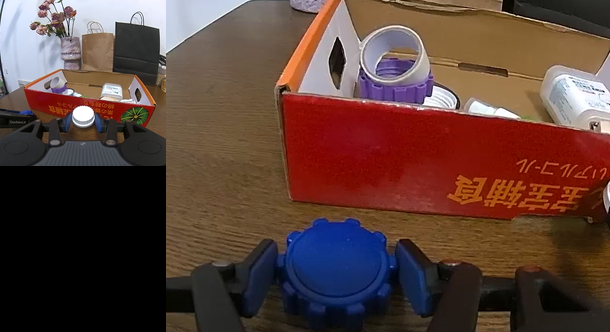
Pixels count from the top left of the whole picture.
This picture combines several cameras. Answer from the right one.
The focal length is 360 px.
Input: Determine whether the blue toothed cap located at 336,278 is wider than 20 millimeters. True or false?
Output: true
Input: Tell me how far into the scene the red cardboard box located at 389,151 sits, measured from the camera. Answer in millimeters. Just the number.
Output: 174
Input: Looking at this photo, what's the depth of the blue toothed cap located at 336,278, in millimeters? Just the number.
Output: 137
